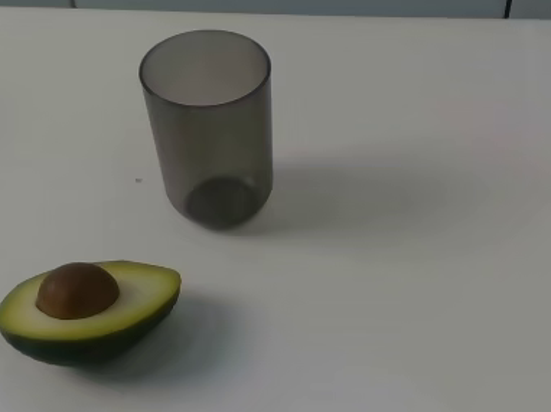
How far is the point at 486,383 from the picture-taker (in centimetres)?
42.8

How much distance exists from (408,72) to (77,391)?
0.323m

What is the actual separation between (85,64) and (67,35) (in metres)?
0.040

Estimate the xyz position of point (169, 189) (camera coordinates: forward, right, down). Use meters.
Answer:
(0.505, -0.061, -0.009)

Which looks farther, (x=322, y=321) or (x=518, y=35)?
(x=518, y=35)

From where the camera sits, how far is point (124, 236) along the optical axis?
509mm

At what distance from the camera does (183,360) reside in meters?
0.445

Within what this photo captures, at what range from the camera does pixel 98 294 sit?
42.6 cm

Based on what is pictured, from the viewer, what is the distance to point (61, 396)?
0.433m

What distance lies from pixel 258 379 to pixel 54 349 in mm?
101

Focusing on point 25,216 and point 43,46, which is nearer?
point 25,216

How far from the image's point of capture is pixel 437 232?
504 mm

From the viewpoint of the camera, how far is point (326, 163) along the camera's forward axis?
1.805 ft

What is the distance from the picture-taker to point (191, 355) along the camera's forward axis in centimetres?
44.8

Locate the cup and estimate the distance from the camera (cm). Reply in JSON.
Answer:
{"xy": [206, 126], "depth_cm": 44.8}

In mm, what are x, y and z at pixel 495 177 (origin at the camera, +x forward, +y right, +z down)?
(536, 136, -17)

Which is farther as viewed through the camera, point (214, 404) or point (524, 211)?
point (524, 211)

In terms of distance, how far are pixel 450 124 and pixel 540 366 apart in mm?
194
